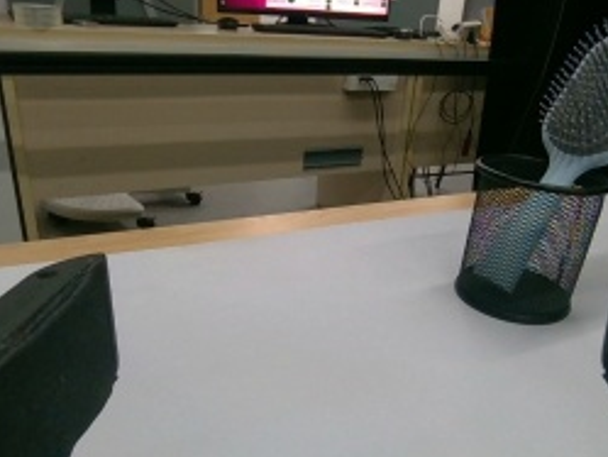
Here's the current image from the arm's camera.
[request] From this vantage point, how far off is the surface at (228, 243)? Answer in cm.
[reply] It's 46.6 cm away.
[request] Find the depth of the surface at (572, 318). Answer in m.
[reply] 0.377 m or so.
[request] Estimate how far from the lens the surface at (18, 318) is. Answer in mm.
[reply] 68 mm or so.
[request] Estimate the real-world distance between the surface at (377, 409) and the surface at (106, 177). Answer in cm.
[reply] Straight line: 129.9 cm.
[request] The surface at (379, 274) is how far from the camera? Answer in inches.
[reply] Around 16.8 in.
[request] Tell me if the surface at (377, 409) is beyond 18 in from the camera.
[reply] no
